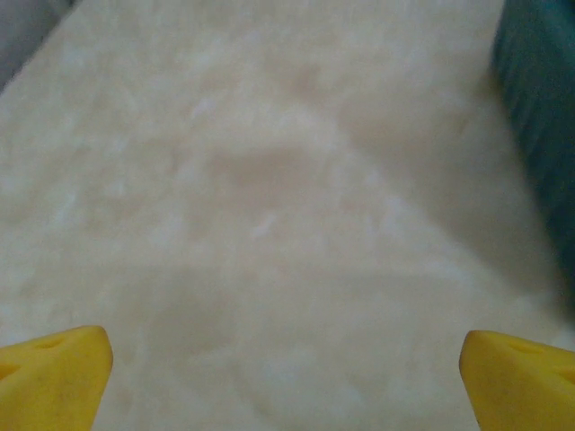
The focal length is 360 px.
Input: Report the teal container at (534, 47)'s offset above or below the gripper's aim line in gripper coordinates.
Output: up: 0.072 metres
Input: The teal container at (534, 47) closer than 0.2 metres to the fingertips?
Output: yes
